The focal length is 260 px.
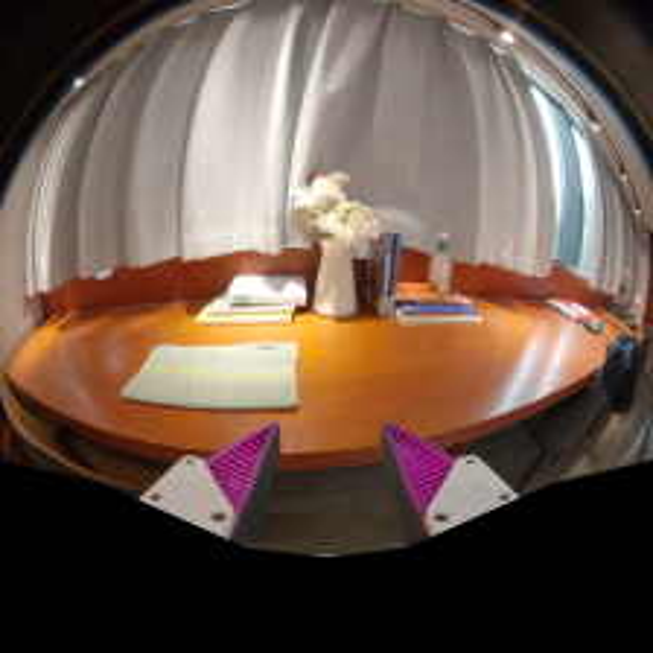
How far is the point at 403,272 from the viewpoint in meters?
0.864

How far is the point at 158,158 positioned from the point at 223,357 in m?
0.663

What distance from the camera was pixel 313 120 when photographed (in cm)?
49.7

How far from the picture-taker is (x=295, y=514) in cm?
81.0

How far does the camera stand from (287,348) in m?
0.538

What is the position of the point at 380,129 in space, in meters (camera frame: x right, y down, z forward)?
(0.171, -0.626, 0.620)

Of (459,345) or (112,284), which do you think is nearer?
(459,345)

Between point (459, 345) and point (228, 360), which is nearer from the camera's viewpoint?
point (228, 360)

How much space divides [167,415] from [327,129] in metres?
0.774

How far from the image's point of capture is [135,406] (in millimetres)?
349

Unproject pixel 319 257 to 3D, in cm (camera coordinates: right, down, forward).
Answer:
(-2.6, -22.4, 82.6)

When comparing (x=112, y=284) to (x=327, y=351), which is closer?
(x=327, y=351)

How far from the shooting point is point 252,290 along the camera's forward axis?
707mm

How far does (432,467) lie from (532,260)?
98.7 centimetres

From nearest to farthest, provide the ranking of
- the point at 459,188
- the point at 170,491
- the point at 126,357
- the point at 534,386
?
the point at 170,491
the point at 534,386
the point at 126,357
the point at 459,188

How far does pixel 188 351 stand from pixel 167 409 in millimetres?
189

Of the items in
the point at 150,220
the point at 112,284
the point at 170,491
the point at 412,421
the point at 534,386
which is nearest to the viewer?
the point at 170,491

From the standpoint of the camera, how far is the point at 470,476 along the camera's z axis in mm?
78

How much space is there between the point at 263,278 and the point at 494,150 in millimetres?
1003

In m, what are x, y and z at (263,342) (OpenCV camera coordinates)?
(-0.147, 0.039, 0.584)

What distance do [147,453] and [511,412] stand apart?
0.646 m

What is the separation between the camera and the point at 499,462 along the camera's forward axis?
94.3cm

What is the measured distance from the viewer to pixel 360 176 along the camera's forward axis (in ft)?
2.308
